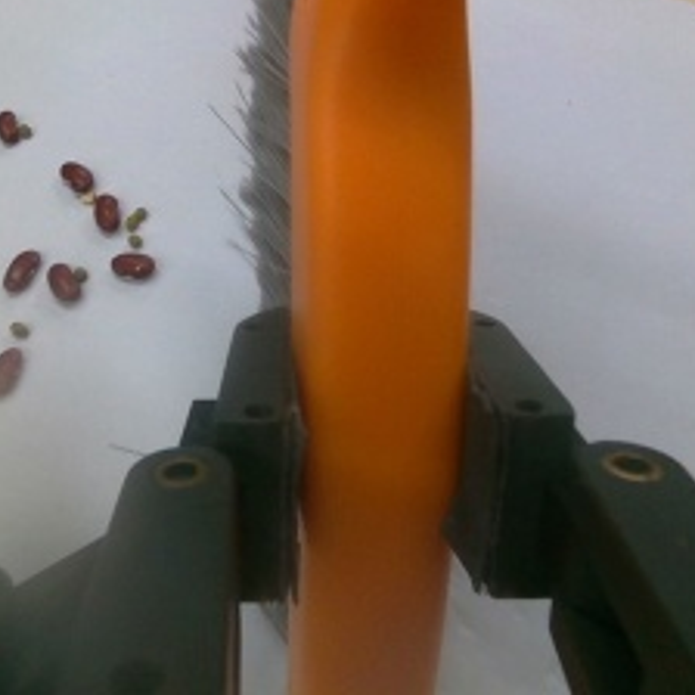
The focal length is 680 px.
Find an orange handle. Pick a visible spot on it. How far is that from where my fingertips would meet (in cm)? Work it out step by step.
Where the fingertips would meet: pixel (356, 360), depth: about 11.2 cm
Orange handle: pixel (380, 26), depth: about 8.0 cm
Ahead = object depth - fingertip depth = 8.0 - 11.2 = -3.2 cm
Right of the fingertips: about 0.0 cm
Down from the fingertips: about -4.1 cm
Total distance = sqrt(ahead^2 + right^2 + down^2) = sqrt((-3.2)^2 + 0.0^2 + (-4.1)^2) = 5.2 cm
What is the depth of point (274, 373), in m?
0.09
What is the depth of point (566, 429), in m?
0.07
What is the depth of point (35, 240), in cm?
23.0
